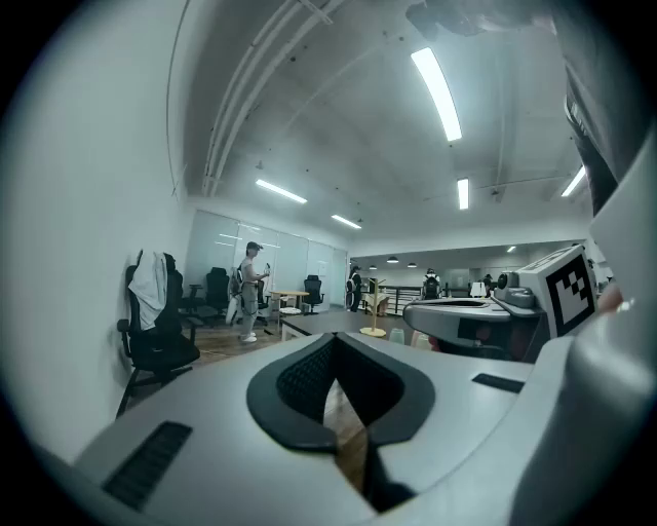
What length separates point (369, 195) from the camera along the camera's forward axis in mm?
4473

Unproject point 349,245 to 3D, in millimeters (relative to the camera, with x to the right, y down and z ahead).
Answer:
(824, -553, 6339)

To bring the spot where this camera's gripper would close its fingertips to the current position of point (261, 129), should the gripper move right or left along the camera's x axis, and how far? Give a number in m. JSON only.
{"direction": "left", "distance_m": 1.317}

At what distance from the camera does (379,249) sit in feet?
17.925

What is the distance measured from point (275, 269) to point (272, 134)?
3.212 meters

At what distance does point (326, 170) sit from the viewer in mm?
3535

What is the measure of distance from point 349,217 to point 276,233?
2691mm

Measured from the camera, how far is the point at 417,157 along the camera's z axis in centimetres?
268.2

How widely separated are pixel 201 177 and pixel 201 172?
161 mm

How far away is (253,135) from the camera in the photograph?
2409mm

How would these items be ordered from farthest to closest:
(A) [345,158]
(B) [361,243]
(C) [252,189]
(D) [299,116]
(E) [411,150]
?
(B) [361,243], (C) [252,189], (A) [345,158], (E) [411,150], (D) [299,116]

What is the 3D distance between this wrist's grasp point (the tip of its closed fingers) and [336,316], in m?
1.320

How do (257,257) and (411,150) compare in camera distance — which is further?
(257,257)

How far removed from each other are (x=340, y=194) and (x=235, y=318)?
4463mm

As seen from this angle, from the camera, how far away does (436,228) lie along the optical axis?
416.7cm

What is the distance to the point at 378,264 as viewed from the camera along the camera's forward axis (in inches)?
256.47

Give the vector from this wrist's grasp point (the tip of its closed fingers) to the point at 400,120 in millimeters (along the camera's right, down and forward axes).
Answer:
(1187, -2368, 1836)

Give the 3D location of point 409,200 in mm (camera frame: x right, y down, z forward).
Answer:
(2479, -1797, 4362)

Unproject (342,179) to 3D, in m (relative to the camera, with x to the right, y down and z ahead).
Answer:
(0.339, -2.107, 3.849)

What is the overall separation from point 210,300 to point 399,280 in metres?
6.137

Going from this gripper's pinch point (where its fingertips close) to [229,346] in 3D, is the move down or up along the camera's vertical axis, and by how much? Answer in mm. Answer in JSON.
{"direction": "down", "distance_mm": 1273}

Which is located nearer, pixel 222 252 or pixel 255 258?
pixel 222 252

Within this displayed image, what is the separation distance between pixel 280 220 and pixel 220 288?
2.401 metres

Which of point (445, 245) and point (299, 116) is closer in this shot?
point (299, 116)

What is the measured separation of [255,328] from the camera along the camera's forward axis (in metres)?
2.905

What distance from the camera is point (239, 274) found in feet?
7.464

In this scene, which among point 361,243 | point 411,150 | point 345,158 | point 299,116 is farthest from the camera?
point 361,243
